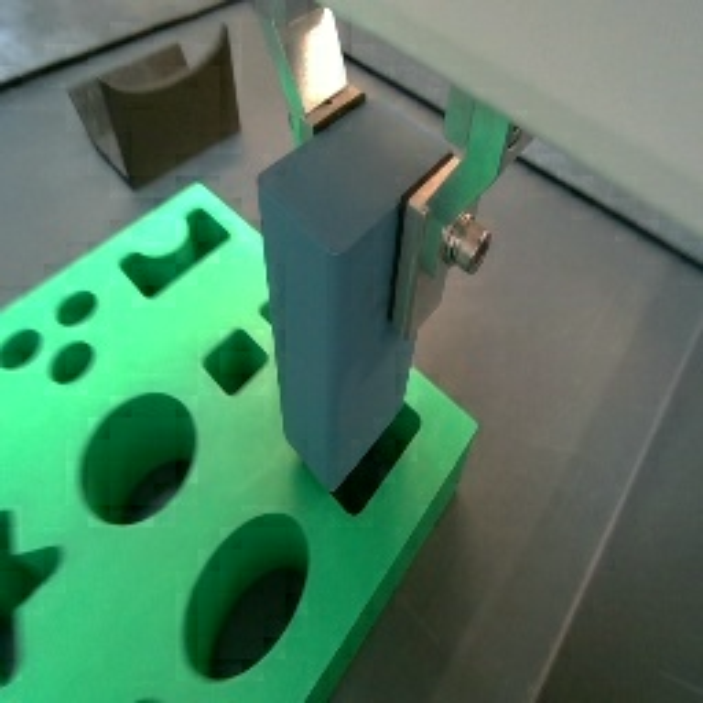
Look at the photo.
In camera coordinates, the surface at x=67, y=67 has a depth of 500mm.
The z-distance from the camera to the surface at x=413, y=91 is 473mm.
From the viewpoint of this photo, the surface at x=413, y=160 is 118mm away.
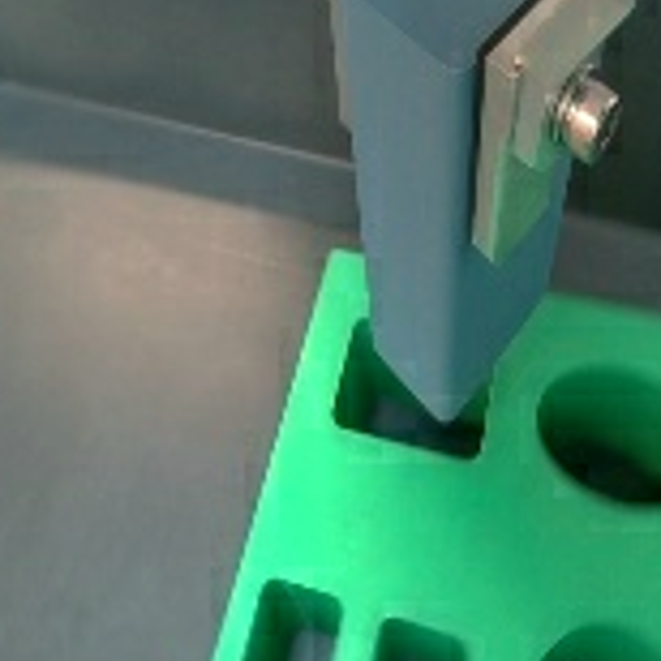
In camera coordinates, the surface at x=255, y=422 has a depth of 295mm.
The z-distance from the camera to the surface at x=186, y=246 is 340mm.
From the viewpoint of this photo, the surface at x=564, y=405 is 237mm away.
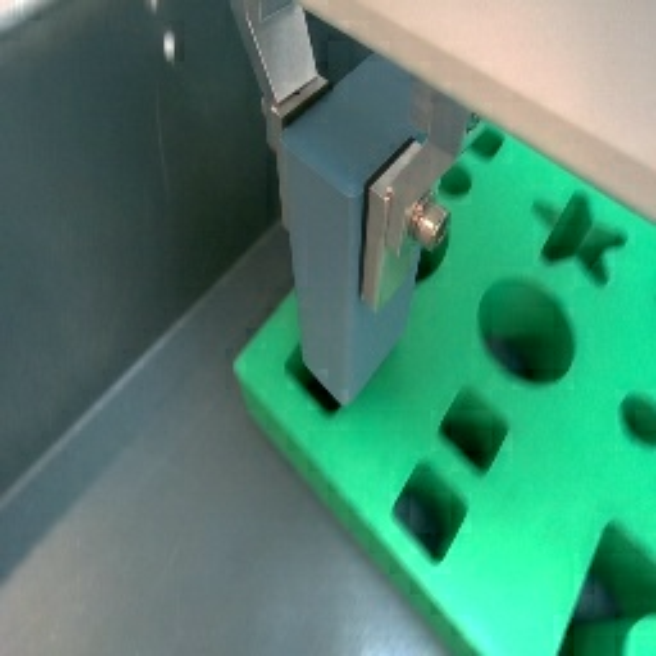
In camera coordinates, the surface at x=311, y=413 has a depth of 200mm.
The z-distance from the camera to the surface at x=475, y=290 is 228mm.
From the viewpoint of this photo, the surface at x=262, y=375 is 208mm away.
